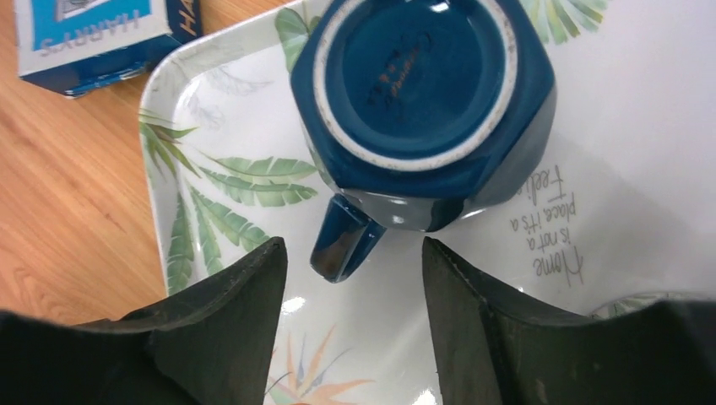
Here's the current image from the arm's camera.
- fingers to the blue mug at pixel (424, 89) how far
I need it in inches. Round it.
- 3 in.
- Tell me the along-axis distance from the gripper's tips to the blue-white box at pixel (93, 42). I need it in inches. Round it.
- 5 in.
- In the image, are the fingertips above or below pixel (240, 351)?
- Above.
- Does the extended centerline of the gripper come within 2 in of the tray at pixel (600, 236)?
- No.
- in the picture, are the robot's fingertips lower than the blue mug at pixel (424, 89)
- Yes.
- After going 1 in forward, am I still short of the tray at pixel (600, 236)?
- No.
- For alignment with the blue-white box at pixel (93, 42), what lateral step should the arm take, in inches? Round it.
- Left: 6 in.
